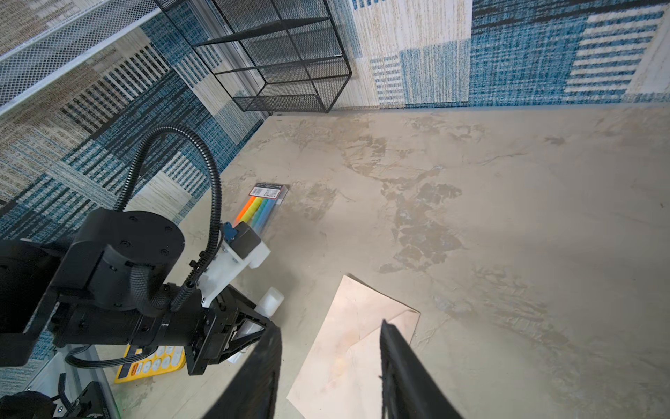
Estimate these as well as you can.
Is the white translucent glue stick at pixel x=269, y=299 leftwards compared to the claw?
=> yes
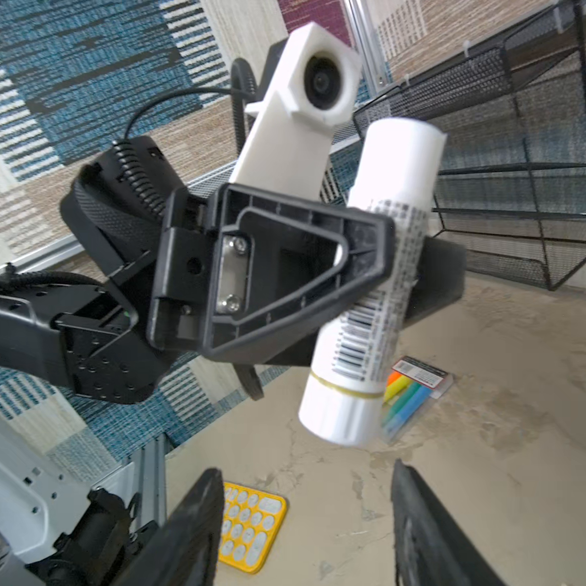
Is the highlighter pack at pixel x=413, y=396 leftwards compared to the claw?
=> no
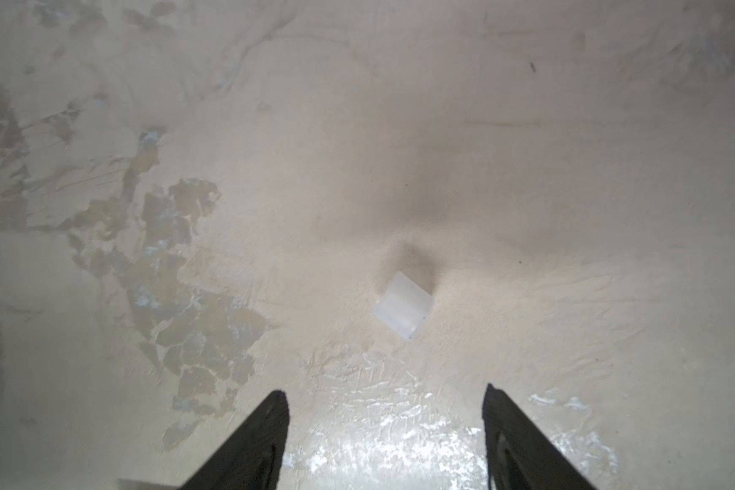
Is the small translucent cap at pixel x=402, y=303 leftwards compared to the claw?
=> no
